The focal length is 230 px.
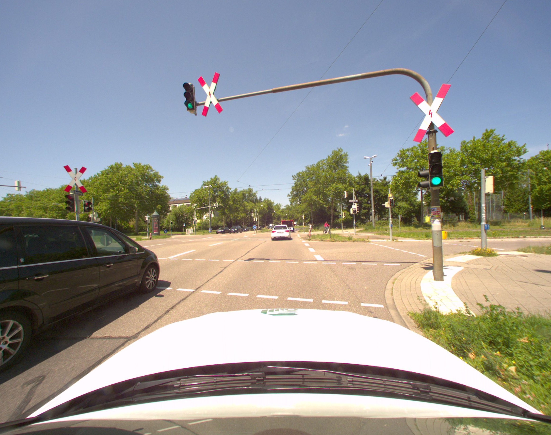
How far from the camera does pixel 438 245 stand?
40.7ft

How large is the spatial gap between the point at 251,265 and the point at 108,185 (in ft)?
170

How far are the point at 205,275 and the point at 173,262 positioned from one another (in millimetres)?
3306

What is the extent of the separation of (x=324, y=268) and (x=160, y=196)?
51.8 metres

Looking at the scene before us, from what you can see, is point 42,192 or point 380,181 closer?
point 380,181

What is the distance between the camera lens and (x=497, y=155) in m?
31.1

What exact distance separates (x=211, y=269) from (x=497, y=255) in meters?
10.3

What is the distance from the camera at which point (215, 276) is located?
6633 millimetres

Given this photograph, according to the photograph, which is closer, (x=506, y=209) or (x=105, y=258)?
(x=105, y=258)

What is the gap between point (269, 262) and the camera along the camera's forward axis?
8.79 m

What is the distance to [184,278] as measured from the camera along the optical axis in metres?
6.52

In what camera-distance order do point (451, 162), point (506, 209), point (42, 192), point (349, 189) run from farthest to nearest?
1. point (42, 192)
2. point (506, 209)
3. point (349, 189)
4. point (451, 162)

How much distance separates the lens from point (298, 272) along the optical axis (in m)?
6.98

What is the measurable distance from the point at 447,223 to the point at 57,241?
42784 millimetres

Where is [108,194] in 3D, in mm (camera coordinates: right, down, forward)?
(-33760, -4669, 46532)

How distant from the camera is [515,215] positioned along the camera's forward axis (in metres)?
41.2

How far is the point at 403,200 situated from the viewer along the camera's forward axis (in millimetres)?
44561

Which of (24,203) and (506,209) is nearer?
(506,209)

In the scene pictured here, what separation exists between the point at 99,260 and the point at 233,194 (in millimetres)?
66087

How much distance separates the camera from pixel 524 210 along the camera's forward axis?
42.3 meters

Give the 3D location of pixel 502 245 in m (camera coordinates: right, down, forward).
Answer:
(11.27, 1.37, 11.25)

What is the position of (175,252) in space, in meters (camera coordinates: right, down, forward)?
(-5.63, 1.97, 12.84)

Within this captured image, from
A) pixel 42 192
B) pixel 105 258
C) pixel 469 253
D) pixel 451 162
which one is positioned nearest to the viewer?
pixel 105 258
